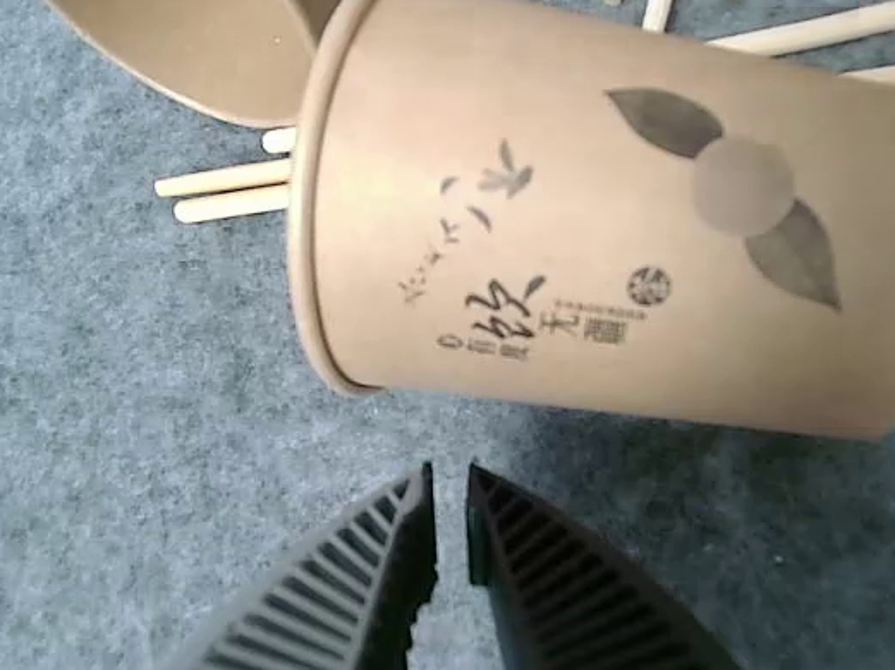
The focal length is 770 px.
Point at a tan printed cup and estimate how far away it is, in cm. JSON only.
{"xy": [639, 229], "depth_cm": 9.1}
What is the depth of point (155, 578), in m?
0.163
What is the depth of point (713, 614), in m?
0.135
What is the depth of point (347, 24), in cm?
9.5
